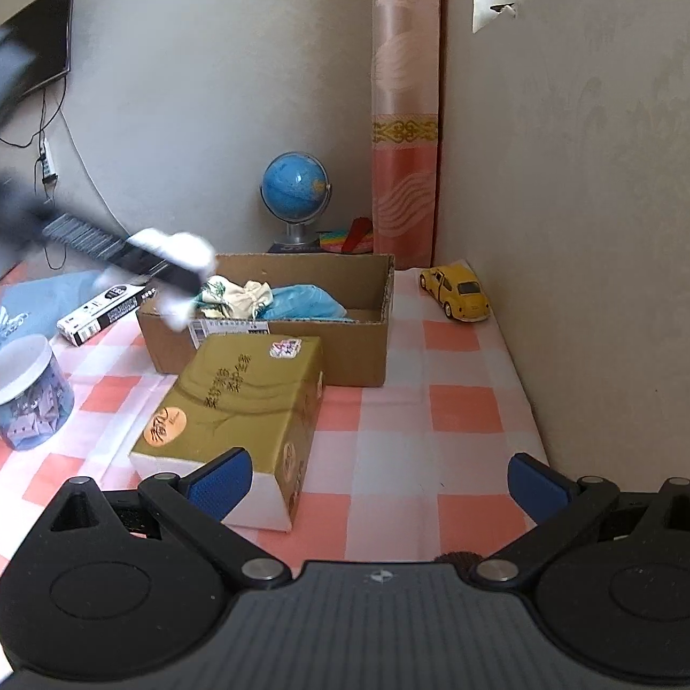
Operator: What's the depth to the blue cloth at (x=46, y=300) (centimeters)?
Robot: Around 69.3 centimeters
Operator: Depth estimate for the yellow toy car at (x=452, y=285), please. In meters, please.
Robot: Around 0.427 meters
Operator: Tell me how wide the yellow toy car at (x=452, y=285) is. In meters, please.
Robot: Around 0.051 meters
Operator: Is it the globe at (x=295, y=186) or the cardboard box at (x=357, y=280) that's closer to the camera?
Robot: The cardboard box
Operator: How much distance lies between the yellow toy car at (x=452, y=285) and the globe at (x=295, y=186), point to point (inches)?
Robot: Around 31.5 inches
